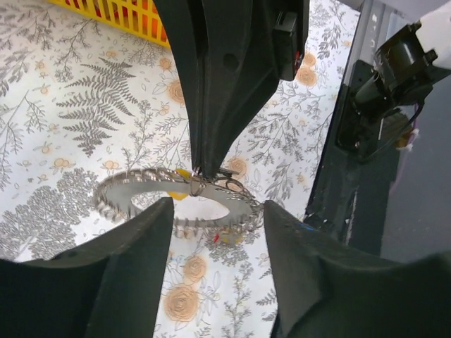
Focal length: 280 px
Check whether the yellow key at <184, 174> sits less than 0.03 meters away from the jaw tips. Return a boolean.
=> False
